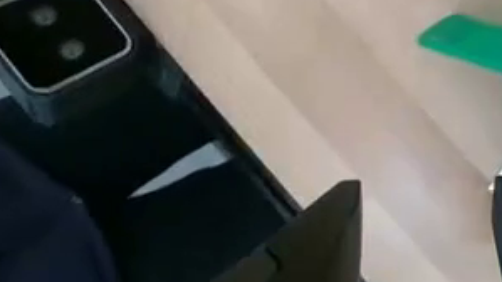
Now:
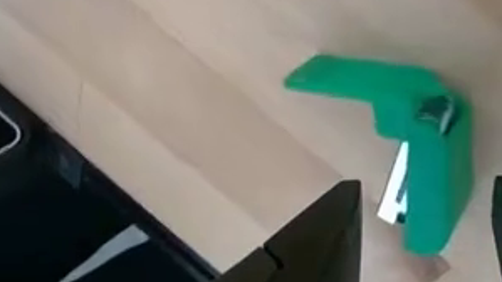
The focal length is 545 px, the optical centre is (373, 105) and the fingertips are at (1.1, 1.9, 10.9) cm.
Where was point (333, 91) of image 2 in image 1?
[469, 58]
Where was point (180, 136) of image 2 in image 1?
[287, 71]
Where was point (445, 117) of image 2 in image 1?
out of view
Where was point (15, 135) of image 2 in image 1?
[126, 44]
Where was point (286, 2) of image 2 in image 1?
out of view
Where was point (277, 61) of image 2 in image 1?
[411, 15]
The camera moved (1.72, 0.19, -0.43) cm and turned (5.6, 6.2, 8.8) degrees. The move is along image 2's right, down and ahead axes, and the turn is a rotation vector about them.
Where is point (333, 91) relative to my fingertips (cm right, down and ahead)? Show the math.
Same point in image 1: (469, 58)
Lens distortion: small
With the camera's turn undone = (469, 58) rotated by (-5.6, -6.2, -8.8) degrees = (405, 102)
Disparity in x = 405 - 333 = 72 px
Pixels from centre = 405 - 373 = 32 px
Depth = (focal length * move right - pixels from centre * move ahead) / disparity = (545 * 1.72 - 32 * (-0.43)) / 72 = (937.4 - (-13.76)) / 72 = 951.16 / 72 = 13.2 cm
Right of the camera = (x - centre x) * depth / focal length = (333 - 373) * 13.2 / 545 = -1.0 cm
Down from the camera = (y - centre y) * depth / focal length = (91 - 105) * 13.2 / 545 = -0.3 cm
Offset = (right, down, depth) - fingertips = (-1.0, -0.3, 13.2) - (1.1, 1.9, 10.9) = (-2.1, -2.2, 2.3) cm
If I closed now, would that point be between the fingertips? no
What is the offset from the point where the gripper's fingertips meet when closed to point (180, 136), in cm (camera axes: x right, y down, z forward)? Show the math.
Same point in image 1: (287, 71)
Lens distortion: small
With the camera's turn undone = (287, 71) rotated by (-5.6, -6.2, -8.8) degrees = (225, 142)
Disparity in x = 225 - 180 = 45 px
Pixels from centre = 225 - 373 = -148 px
Depth = (focal length * move right - pixels from centre * move ahead) / disparity = (545 * 1.72 - (-148) * (-0.43)) / 45 = (937.4 - 63.64) / 45 = 873.76 / 45 = 19.4 cm
Right of the camera = (x - centre x) * depth / focal length = (180 - 373) * 19.4 / 545 = -6.9 cm
Down from the camera = (y - centre y) * depth / focal length = (136 - 105) * 19.4 / 545 = 1.1 cm
Offset = (right, down, depth) - fingertips = (-6.9, 1.1, 19.4) - (1.1, 1.9, 10.9) = (-8.0, -0.8, 8.5) cm
If I closed now, would that point be between the fingertips? no
